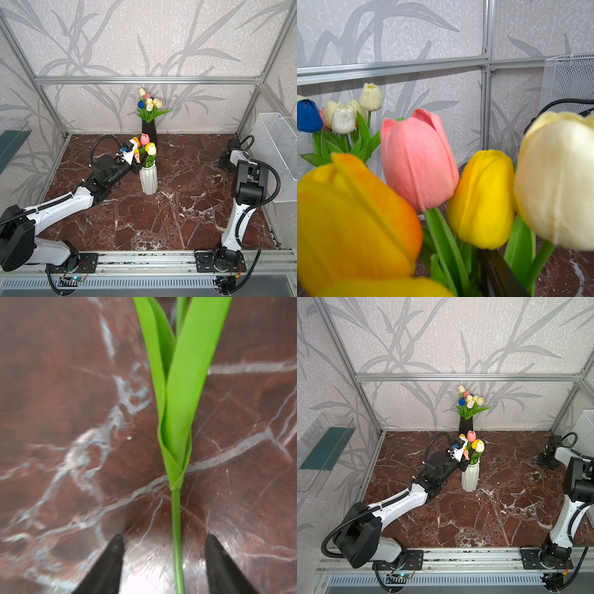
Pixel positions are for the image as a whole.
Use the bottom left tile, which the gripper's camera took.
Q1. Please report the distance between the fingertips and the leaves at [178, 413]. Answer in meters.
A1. 0.068 metres

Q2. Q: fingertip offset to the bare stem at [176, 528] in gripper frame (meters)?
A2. 0.010 metres right, 0.002 metres up, 0.006 metres forward

